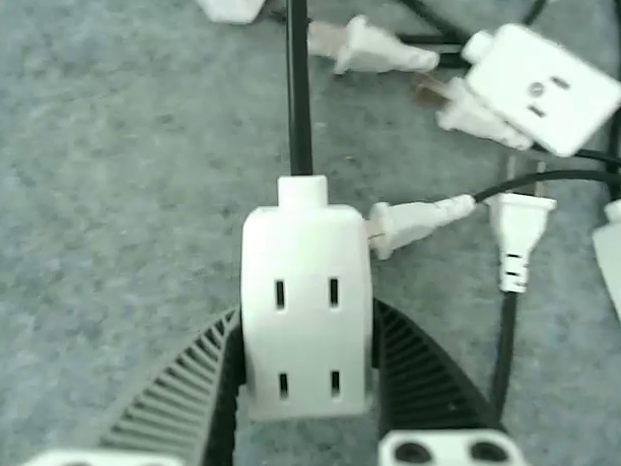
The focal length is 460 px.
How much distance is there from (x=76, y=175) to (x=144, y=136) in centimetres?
2.4

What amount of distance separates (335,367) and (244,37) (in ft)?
0.38

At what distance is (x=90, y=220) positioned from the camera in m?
0.15

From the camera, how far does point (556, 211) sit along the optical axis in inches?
6.53

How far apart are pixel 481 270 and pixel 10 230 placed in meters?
0.16

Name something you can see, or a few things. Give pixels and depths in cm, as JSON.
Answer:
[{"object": "loose two-prong plug", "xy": [415, 221], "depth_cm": 14.9}, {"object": "white outlet socket", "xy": [306, 294], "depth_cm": 8.7}]

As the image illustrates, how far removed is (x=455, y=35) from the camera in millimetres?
163

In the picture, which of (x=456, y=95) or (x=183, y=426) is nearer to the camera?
(x=183, y=426)

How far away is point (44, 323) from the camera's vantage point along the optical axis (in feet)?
0.48

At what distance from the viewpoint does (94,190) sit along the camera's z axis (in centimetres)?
14.7

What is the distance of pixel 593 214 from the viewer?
167 millimetres

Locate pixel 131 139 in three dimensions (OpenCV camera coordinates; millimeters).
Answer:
(-58, -30, 148)

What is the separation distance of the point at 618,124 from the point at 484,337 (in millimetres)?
93

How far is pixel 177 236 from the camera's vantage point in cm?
15.1

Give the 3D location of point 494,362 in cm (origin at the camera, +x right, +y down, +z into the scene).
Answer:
(6.5, 4.6, 16.6)

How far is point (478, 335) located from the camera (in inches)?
6.48

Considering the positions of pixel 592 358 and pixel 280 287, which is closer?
pixel 280 287

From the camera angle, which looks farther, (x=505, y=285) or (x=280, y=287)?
(x=505, y=285)
